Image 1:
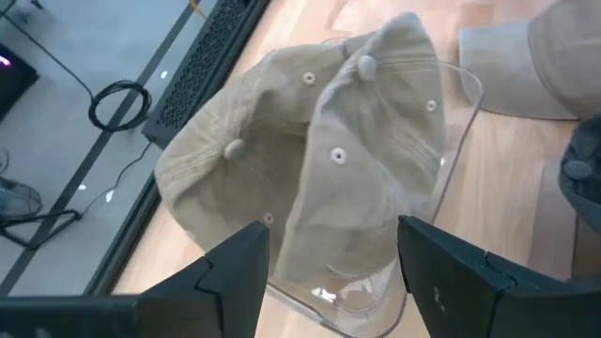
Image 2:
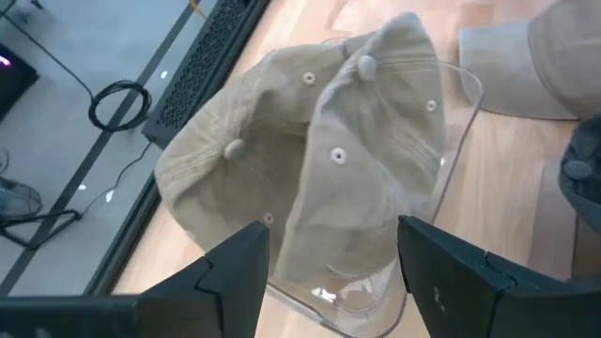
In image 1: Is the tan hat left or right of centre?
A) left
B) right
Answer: B) right
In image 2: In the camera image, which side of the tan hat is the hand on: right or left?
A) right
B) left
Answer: B) left
